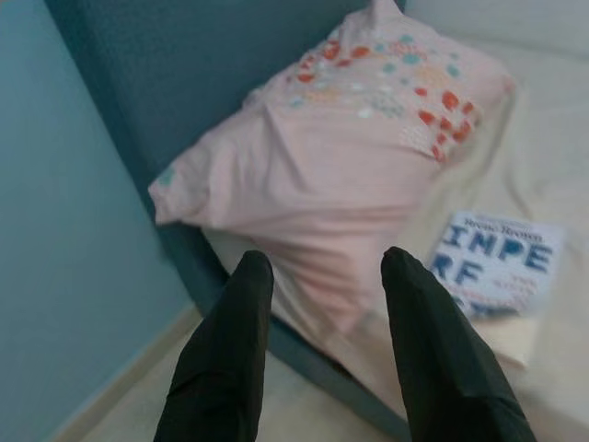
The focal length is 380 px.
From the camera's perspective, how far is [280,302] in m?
0.601

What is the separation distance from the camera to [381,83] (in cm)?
58.4

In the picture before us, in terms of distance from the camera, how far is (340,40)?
68.8cm

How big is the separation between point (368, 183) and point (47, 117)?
16.81 inches

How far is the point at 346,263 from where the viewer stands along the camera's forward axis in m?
0.455

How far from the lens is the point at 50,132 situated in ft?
1.643

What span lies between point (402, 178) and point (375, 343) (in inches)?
8.81

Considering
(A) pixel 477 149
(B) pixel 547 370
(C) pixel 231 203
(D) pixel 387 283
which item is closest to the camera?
(D) pixel 387 283

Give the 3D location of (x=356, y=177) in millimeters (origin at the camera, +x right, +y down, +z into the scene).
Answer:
(75, -55, 481)

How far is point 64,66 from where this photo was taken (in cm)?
48.1

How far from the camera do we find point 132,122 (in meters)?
0.510

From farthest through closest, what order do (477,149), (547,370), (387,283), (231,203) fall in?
1. (477,149)
2. (231,203)
3. (547,370)
4. (387,283)

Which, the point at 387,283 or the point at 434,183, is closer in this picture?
the point at 387,283

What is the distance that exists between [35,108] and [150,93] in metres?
0.140

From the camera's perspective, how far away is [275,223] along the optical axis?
0.477 m

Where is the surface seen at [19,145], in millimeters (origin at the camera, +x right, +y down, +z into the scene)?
(-354, -96, 478)

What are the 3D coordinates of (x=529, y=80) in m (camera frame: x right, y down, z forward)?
(0.509, -0.307, 0.821)

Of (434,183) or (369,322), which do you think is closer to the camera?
(369,322)

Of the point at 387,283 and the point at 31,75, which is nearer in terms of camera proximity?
the point at 387,283

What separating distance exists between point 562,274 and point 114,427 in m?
0.886

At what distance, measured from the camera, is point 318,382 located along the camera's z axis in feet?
2.662

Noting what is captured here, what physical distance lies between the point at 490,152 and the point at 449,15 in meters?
0.526

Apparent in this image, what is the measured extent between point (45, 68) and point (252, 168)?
28.2 cm
